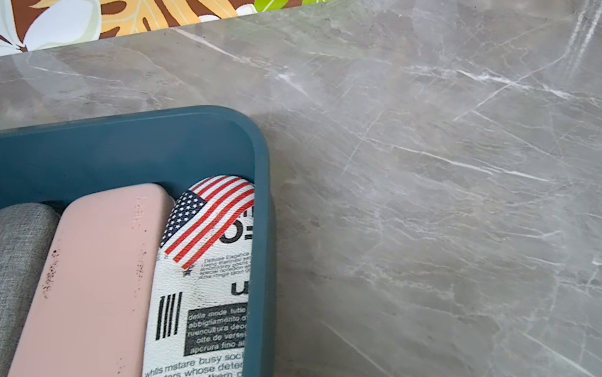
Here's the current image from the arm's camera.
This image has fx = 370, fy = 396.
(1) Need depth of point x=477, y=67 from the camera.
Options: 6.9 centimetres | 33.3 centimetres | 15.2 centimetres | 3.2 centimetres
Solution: 33.3 centimetres
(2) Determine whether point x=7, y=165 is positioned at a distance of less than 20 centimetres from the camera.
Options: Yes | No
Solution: No
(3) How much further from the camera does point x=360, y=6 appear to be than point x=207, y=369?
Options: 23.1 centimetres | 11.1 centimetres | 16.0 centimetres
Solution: 23.1 centimetres
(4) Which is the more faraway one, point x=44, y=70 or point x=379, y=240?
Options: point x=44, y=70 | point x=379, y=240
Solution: point x=44, y=70
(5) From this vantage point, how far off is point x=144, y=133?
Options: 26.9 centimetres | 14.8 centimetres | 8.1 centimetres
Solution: 26.9 centimetres
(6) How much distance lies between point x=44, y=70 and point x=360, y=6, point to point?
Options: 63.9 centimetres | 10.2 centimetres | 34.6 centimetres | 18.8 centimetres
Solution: 34.6 centimetres
